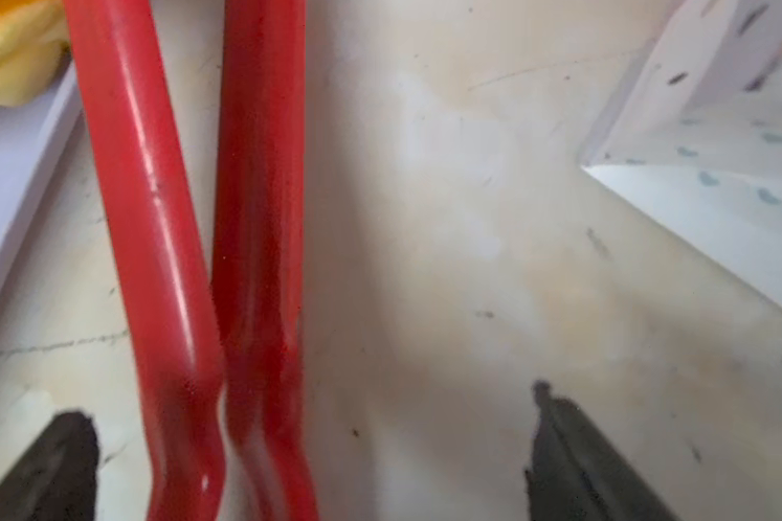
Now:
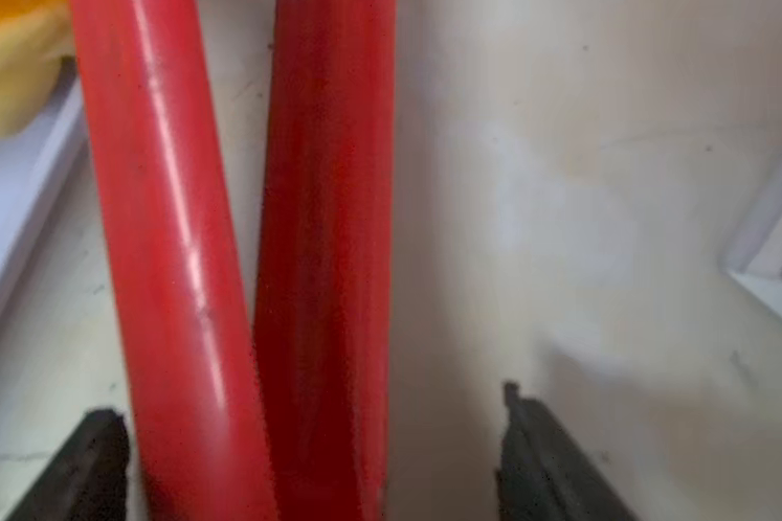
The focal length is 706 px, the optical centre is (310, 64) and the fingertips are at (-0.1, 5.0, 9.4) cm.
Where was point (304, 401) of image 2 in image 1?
[246, 282]
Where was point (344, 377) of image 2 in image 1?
[274, 257]
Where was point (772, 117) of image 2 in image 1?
[617, 49]
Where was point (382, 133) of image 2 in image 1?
[302, 76]
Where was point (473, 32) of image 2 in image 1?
[382, 6]
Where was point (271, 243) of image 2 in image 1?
[225, 177]
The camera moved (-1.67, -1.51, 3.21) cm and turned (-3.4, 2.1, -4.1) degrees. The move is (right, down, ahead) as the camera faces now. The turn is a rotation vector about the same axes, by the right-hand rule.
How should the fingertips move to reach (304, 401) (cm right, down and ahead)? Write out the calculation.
In image 1: (246, 282)
Lens distortion: small
With the camera's turn undone = (246, 282) rotated by (3.4, -2.1, 4.1) degrees = (207, 232)
Shift in y = 232 - 401 = -169 px
Pixels from centre = 232 - 64 = 168 px
Depth = (focal length * move down - pixels from centre * move ahead) / shift = (706 * (-1.51) - 168 * 3.21) / (-169) = (-1066.06 - 539.28) / (-169) = -1605.34 / (-169) = 9.5 cm
Right of the camera ≈ -0.1 cm
Down from the camera ≈ 4.3 cm
Offset = (right, down, depth) - fingertips = (-0.1, 4.3, 9.5) - (-0.1, 5.0, 9.4) = (0.0, -0.7, 0.1) cm
If I closed now, would that point be between the fingertips? yes
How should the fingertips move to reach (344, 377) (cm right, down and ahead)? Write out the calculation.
In image 1: (274, 257)
Lens distortion: small
With the camera's turn undone = (274, 257) rotated by (3.4, -2.1, 4.1) degrees = (237, 209)
Shift in y = 209 - 377 = -168 px
Pixels from centre = 209 - 64 = 145 px
Depth = (focal length * move down - pixels from centre * move ahead) / shift = (706 * (-1.51) - 145 * 3.21) / (-168) = (-1066.06 - 465.45) / (-168) = -1531.51 / (-168) = 9.1 cm
Right of the camera ≈ 0.4 cm
Down from the camera ≈ 3.8 cm
Offset = (right, down, depth) - fingertips = (0.4, 3.8, 9.1) - (-0.1, 5.0, 9.4) = (0.5, -1.2, -0.3) cm
If I closed now, would that point be between the fingertips? maybe
